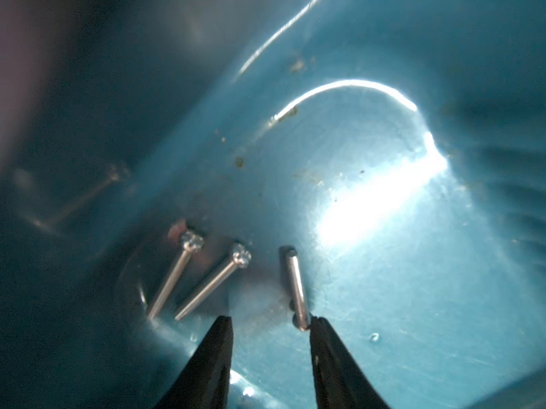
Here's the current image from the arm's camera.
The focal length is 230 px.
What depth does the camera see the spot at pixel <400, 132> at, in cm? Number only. 7.4
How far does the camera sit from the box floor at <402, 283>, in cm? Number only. 9.8
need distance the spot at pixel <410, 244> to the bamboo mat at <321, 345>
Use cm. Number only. No bamboo mat in this image.
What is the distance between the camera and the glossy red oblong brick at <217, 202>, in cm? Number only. Not in this picture.
